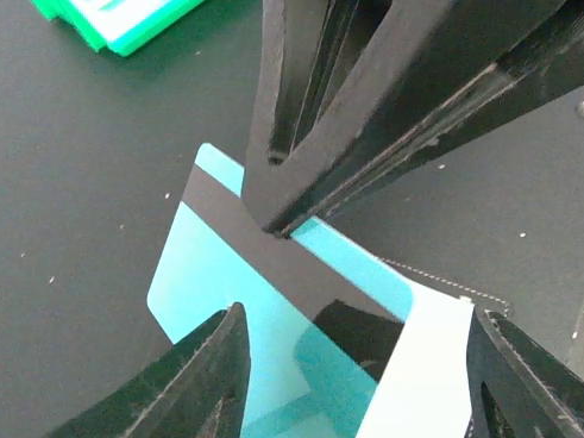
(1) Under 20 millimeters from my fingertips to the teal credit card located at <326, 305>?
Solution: yes
